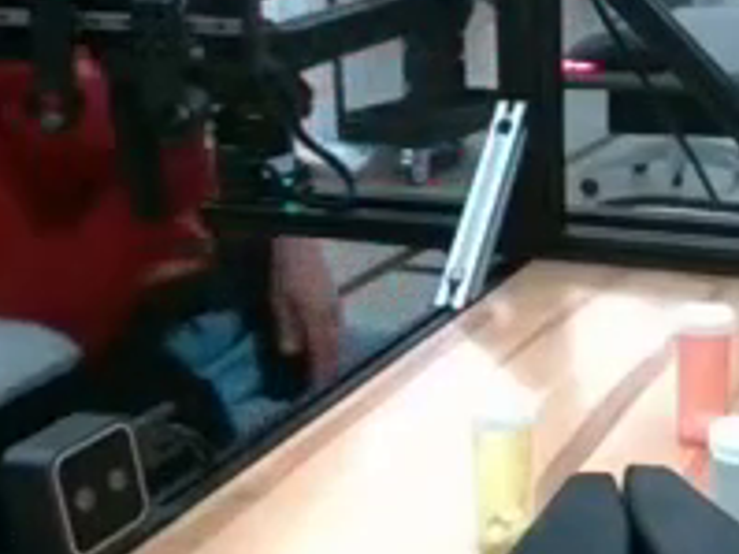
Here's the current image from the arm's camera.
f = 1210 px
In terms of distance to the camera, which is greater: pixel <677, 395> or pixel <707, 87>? Pixel <707, 87>.
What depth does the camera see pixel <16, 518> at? 47.2 cm.
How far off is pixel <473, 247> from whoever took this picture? 78.6 cm.
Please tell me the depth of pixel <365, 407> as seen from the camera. 62.9 cm.
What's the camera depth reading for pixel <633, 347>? 67.1 cm.
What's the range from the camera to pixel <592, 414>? 59.2 cm.
